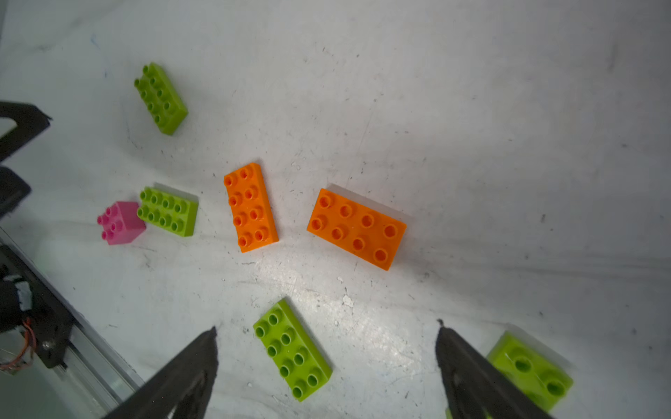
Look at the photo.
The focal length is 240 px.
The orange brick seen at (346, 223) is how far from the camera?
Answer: around 16.4 cm
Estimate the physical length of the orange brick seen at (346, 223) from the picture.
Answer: around 6.3 cm
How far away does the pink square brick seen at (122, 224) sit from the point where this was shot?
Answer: around 23.2 cm
